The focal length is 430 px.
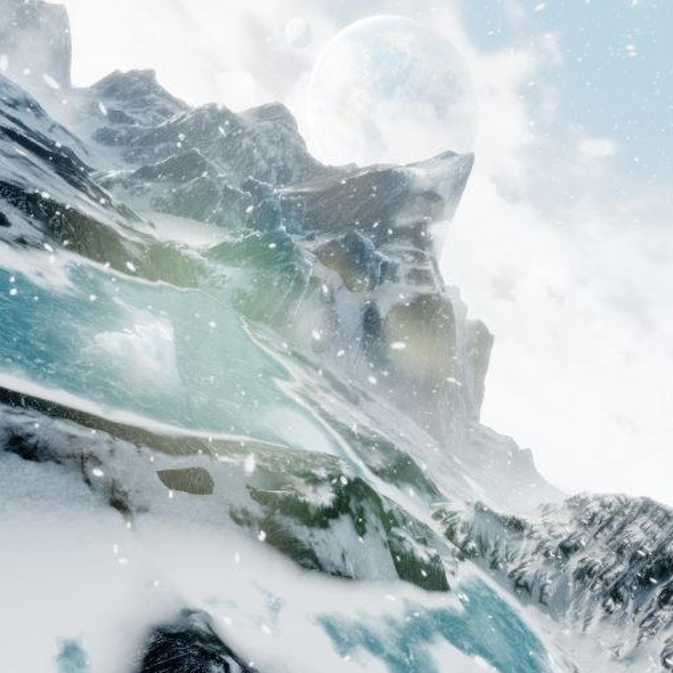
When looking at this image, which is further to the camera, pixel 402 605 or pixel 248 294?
pixel 248 294

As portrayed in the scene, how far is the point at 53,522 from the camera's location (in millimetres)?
4350

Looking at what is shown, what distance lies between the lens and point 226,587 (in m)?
5.17

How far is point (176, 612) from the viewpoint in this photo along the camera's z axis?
422 cm

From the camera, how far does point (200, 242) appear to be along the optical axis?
31383mm

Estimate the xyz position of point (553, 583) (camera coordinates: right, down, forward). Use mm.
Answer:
(6254, 7050, 11729)

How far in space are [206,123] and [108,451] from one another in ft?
282

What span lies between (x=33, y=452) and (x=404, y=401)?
29.4 m

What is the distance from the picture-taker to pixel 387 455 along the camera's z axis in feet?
48.1

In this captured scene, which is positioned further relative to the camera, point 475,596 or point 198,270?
point 198,270

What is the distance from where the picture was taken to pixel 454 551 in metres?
11.0

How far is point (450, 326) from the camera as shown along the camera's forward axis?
38102 mm

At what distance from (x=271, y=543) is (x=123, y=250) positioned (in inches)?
542

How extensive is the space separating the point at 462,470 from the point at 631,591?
53.1 feet

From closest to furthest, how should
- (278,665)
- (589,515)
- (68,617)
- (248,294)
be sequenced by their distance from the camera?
(68,617)
(278,665)
(589,515)
(248,294)

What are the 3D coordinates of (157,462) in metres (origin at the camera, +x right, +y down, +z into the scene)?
(-2.38, 1.69, 5.95)

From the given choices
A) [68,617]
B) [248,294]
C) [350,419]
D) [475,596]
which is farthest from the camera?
[248,294]

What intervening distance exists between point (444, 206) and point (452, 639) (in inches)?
2102

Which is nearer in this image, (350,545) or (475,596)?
(350,545)

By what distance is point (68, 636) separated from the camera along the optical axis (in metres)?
3.68

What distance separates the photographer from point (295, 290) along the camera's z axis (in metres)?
29.4

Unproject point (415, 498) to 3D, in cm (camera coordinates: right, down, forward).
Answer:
(258, 516, 1345)

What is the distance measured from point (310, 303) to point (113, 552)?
27.5m
